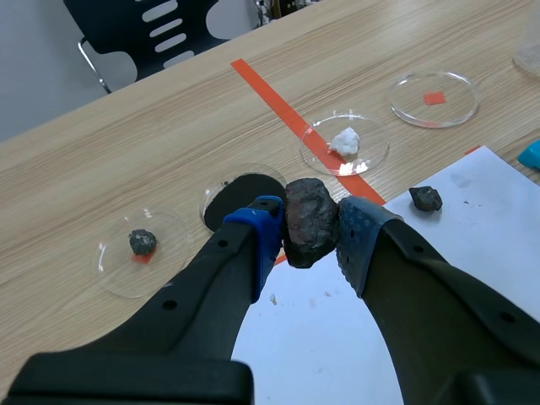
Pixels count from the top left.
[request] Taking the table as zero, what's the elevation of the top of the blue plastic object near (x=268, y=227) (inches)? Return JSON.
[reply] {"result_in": 6.3}
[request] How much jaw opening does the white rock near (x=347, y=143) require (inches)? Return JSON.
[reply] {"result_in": 1.0}
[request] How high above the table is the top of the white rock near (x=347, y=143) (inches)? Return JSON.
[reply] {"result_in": 0.6}
